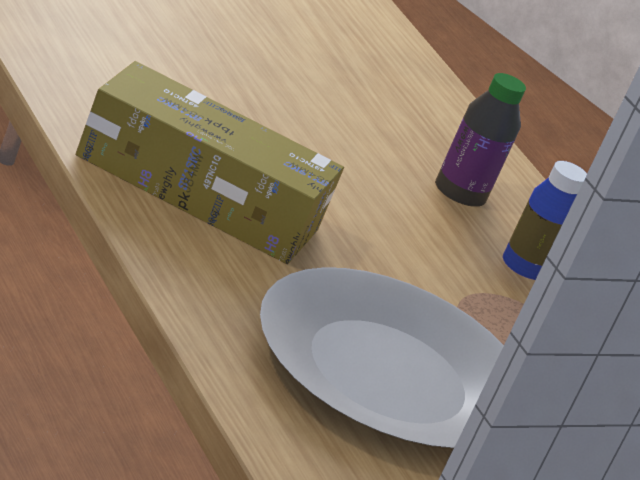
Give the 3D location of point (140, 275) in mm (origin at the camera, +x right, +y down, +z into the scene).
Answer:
(-135, 27, 1680)

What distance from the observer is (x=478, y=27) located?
4724mm

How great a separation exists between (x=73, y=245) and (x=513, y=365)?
224.1 centimetres

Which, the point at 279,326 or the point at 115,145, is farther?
the point at 115,145

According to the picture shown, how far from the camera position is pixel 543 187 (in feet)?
6.126

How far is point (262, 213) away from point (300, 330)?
0.404ft

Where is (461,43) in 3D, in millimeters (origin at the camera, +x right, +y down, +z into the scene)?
(293, -407, 4622)

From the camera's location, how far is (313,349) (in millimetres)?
1671

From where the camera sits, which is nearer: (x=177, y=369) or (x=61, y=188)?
(x=177, y=369)

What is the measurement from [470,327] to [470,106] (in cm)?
26.4

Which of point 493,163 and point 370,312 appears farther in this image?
point 493,163

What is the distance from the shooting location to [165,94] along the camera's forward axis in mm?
1796

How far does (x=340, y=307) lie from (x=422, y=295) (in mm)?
76

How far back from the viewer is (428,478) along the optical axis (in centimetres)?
159.0

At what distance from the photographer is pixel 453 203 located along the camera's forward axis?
1.958 metres

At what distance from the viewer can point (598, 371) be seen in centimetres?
128.6

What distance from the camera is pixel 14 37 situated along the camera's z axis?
6.325 ft
